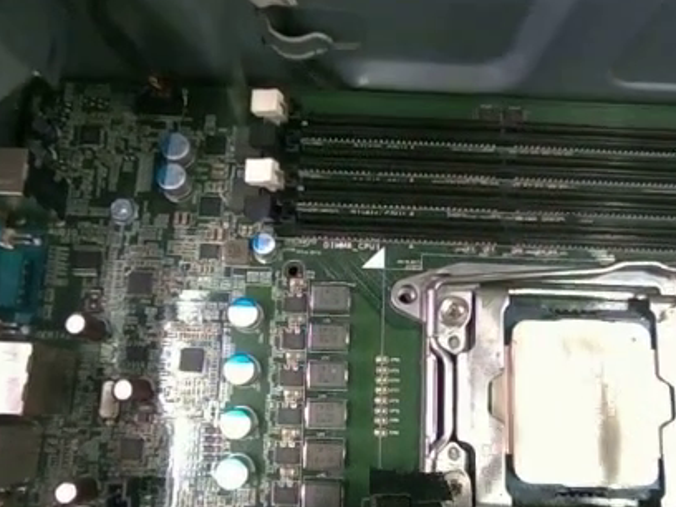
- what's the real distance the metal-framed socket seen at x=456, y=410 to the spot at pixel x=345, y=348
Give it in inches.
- 1.3 inches
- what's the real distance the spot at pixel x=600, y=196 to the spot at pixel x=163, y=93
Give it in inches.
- 5.2 inches
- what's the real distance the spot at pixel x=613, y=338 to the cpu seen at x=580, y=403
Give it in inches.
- 0.8 inches
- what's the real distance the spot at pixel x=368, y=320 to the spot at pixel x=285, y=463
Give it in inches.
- 1.8 inches
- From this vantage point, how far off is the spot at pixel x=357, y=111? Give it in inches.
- 7.9 inches
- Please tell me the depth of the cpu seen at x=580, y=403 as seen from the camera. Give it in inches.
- 6.8 inches
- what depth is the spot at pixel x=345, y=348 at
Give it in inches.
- 7.1 inches
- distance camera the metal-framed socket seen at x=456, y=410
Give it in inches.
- 6.9 inches
